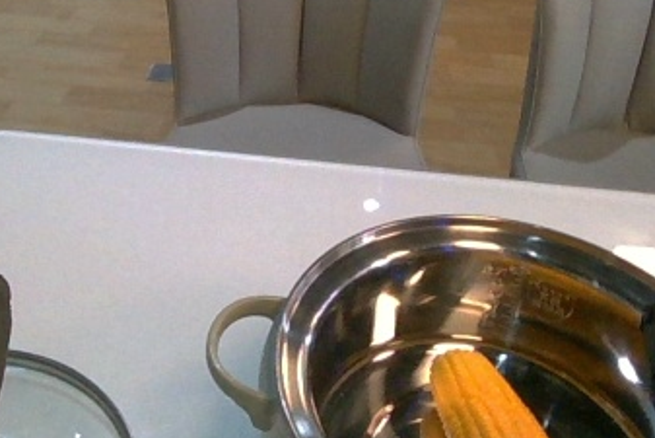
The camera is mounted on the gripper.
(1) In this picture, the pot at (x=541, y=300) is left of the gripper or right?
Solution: right
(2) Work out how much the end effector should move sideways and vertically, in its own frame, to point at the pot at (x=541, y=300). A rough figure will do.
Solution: right 16 cm, then down 25 cm
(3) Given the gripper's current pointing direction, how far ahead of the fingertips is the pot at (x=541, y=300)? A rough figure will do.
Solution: 27 cm
